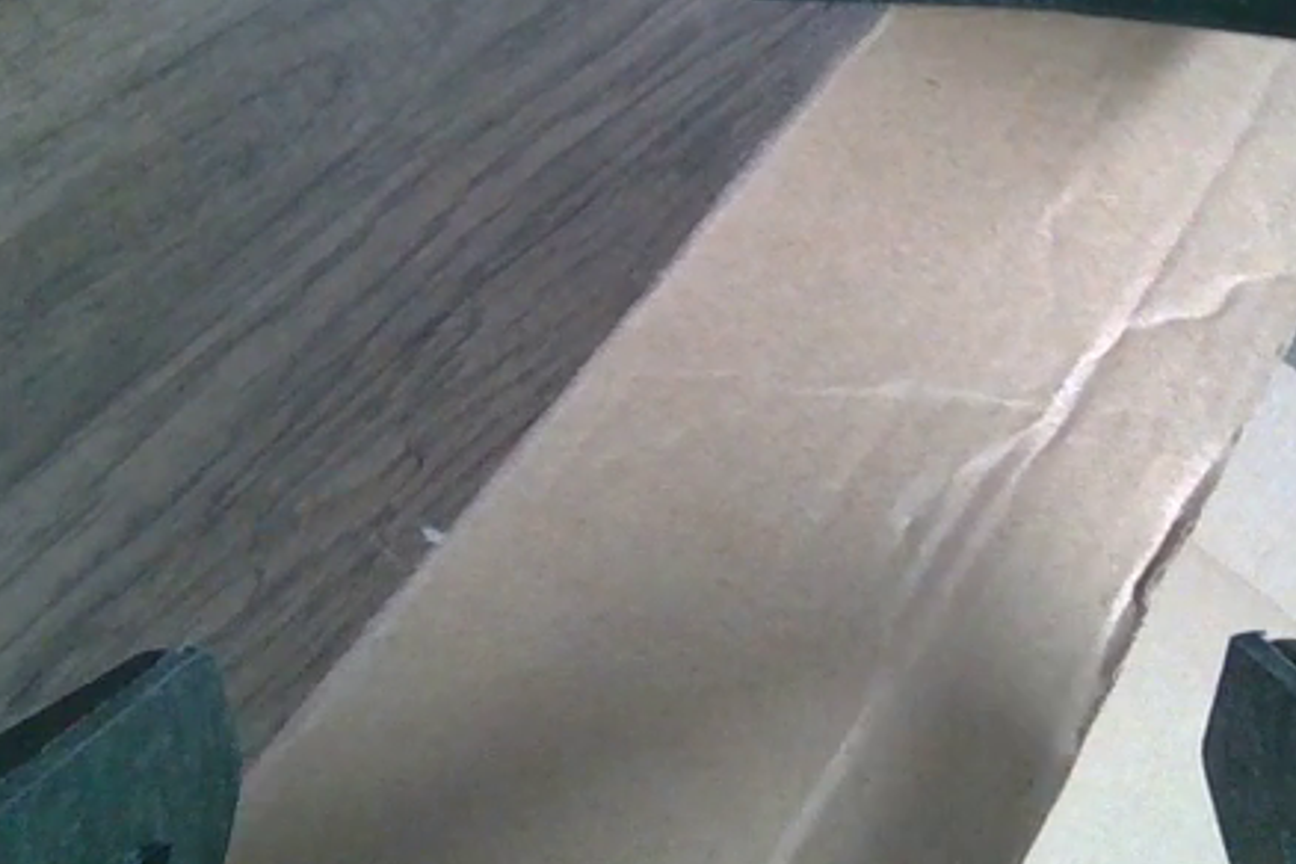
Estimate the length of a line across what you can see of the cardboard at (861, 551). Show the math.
True size ~ 5.8 cm
Opposite edges: (562, 399), (1107, 677)
Size in pixels = sqrt((1107 - 562)**2 + (677 - 399)**2) = 612 px
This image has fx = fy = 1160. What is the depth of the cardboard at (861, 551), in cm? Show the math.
Depth = focal length * true size / size in pixels = 1160 * 5.8 / 612 = 11.0 cm
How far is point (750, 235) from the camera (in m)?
0.124
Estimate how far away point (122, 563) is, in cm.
26.5
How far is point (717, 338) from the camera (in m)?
0.119
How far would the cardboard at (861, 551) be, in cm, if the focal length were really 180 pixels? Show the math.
Depth = focal length * true size / size in pixels = 180 * 5.8 / 612 = 1.7 cm
